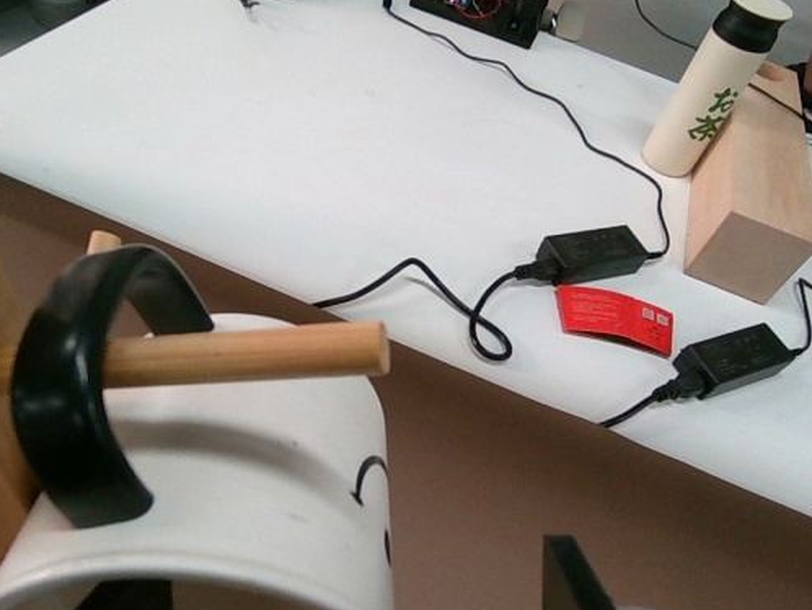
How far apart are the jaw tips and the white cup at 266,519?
4.9 centimetres
